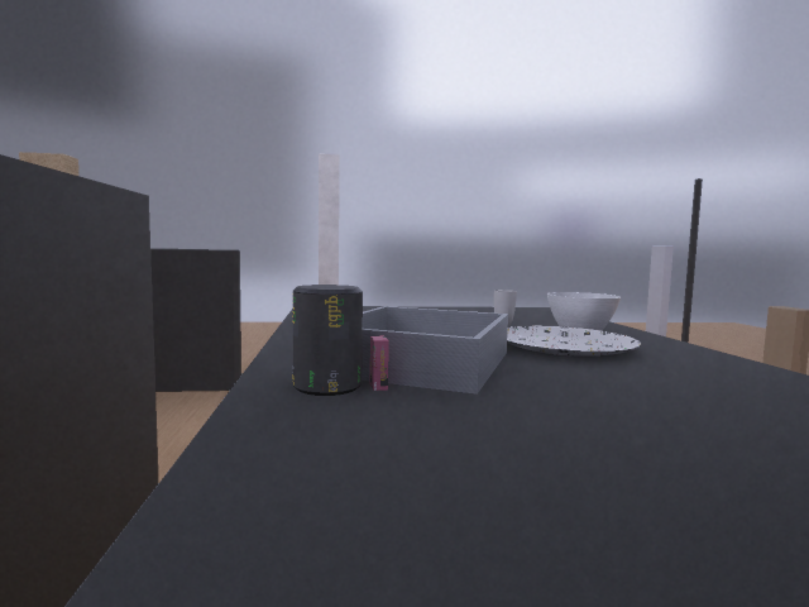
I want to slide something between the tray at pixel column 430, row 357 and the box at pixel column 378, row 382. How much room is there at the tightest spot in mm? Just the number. 5
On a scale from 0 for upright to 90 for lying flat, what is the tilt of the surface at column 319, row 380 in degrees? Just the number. 0
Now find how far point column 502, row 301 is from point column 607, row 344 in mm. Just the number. 250
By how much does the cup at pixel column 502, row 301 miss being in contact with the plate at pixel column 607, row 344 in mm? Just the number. 113
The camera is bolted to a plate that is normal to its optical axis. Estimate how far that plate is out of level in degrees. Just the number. 84
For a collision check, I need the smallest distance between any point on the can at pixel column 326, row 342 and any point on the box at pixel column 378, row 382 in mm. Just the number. 10
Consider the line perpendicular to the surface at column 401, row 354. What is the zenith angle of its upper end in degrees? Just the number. 90
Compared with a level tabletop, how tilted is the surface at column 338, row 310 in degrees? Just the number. 90
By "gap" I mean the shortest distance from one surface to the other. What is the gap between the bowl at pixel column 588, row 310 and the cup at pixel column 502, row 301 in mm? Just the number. 65
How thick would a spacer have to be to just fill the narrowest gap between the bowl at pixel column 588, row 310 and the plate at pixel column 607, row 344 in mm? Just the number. 24
